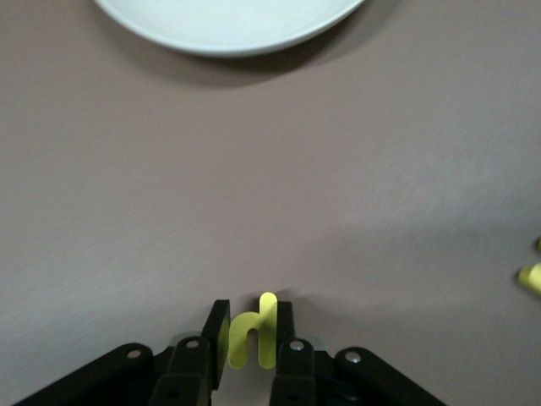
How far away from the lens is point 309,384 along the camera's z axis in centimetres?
9.0

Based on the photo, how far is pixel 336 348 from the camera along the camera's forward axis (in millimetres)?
167

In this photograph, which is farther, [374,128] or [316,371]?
[374,128]

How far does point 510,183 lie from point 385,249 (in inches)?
3.01

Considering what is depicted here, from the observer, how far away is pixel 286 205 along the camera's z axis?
0.181 metres

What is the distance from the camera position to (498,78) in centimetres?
18.5

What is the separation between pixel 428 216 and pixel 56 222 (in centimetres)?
21.0

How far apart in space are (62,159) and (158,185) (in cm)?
6.3

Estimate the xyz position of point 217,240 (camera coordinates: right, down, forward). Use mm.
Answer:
(-30, 19, 180)

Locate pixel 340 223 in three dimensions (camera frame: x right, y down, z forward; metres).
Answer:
(0.036, 0.009, 0.177)

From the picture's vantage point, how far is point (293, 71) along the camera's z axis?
194mm

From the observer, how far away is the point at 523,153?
0.578 feet

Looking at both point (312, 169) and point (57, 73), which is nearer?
point (312, 169)

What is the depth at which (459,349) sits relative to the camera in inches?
6.40

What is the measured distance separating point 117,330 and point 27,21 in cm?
20.7

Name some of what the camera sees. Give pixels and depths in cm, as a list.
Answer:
- beige plate [228, 33]: 19.8 cm

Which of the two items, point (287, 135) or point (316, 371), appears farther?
point (287, 135)

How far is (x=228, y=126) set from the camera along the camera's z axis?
19.1 centimetres
